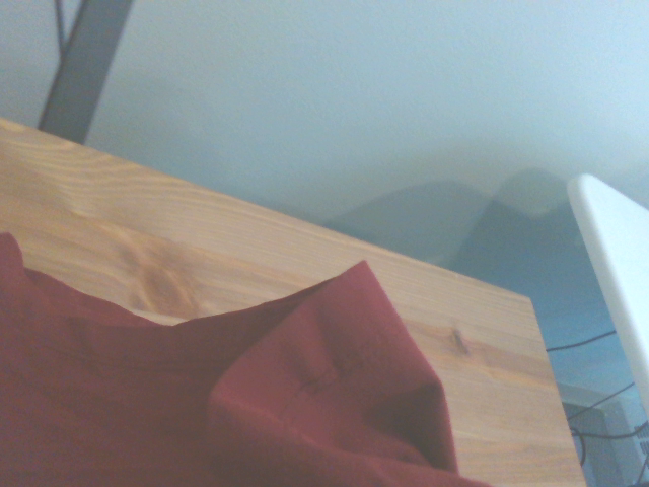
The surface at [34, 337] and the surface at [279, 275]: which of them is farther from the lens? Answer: the surface at [279, 275]
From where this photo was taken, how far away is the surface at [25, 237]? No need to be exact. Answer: 27 cm
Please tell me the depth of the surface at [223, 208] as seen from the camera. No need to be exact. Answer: 36 cm
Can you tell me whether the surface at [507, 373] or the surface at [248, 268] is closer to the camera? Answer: the surface at [248, 268]
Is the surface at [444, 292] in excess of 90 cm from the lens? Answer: nope
